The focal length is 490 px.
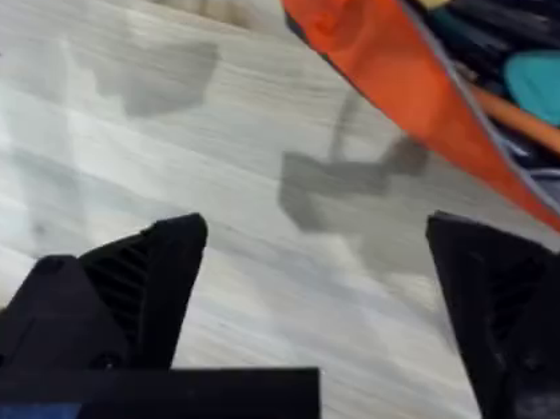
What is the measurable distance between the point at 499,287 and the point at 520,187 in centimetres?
8.8

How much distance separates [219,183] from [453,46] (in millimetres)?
183

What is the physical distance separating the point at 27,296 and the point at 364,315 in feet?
0.820

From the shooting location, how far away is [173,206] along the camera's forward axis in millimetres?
373

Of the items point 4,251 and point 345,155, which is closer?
point 345,155

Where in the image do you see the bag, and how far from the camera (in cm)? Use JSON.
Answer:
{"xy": [414, 51], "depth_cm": 20.8}

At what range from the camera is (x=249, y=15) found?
0.314 meters

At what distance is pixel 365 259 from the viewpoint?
1.094 feet

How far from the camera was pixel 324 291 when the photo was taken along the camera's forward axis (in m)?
0.351

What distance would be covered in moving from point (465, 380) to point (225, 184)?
0.709 ft

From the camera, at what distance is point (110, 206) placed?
392mm

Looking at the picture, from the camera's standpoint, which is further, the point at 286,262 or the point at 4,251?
the point at 4,251

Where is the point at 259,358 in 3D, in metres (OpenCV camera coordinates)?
(-0.015, 0.115, 0.384)

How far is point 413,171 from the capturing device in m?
0.306

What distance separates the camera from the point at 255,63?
1.055 ft

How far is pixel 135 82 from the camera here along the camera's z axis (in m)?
0.355

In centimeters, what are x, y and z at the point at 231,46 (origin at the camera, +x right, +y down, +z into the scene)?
(-3.2, -10.9, 32.4)

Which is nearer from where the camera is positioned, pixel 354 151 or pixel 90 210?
pixel 354 151
